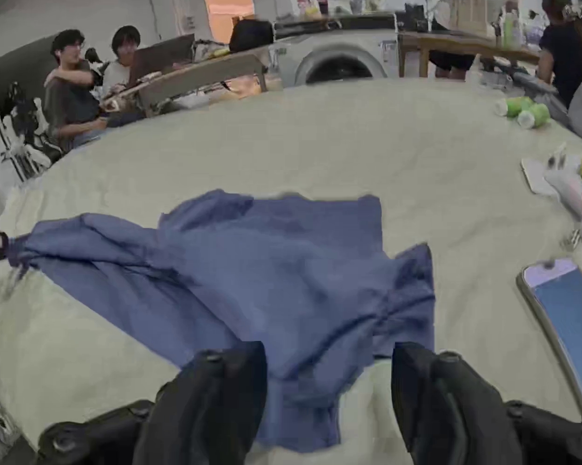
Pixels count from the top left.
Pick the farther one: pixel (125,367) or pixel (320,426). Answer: Pixel (125,367)
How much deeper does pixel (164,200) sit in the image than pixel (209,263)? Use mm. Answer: 121 mm
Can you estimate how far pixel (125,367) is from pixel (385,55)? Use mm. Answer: 1379 mm
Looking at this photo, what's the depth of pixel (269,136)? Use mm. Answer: 475 mm
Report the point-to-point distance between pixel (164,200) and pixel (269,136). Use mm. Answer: 230 mm
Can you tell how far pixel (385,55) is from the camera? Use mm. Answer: 1004 mm
